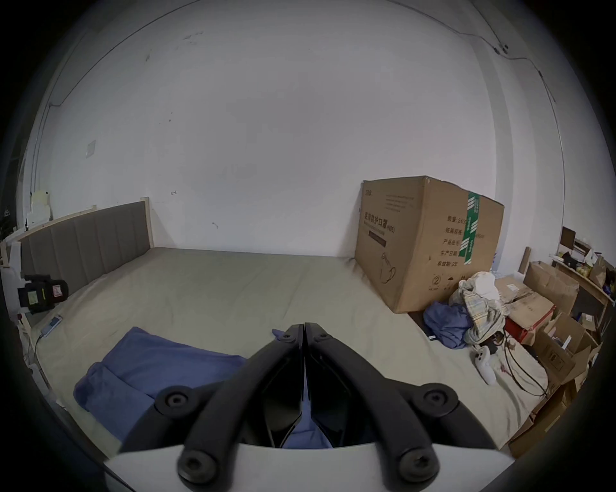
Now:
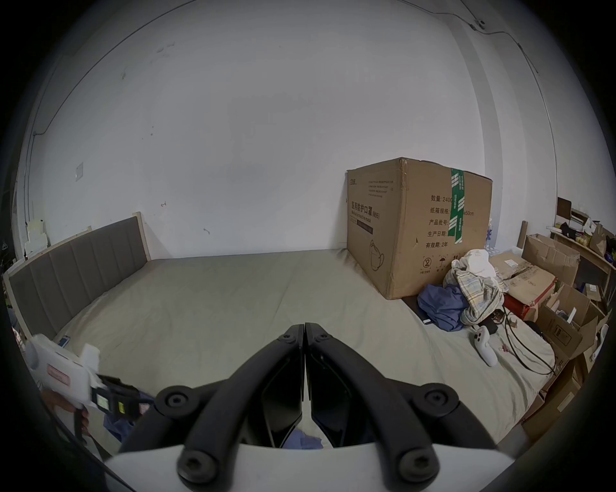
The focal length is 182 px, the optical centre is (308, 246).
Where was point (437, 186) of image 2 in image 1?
[454, 207]
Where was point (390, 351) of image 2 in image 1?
[397, 364]
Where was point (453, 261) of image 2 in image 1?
[461, 281]
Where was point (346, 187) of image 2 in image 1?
[360, 197]
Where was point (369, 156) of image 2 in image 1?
[386, 169]
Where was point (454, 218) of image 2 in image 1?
[466, 240]
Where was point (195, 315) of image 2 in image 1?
[199, 310]
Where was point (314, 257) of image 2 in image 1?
[322, 263]
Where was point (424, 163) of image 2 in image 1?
[445, 183]
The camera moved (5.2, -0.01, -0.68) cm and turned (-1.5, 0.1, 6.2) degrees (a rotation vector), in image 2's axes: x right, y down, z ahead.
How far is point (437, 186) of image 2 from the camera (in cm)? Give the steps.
Match in image 1: (454, 207)
Lens distortion: too large to triangulate
Depth by eye ≈ 49.4 cm
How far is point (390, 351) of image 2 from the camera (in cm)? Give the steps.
Match in image 1: (397, 364)
Lens distortion: too large to triangulate
Depth by eye ≈ 39.8 cm
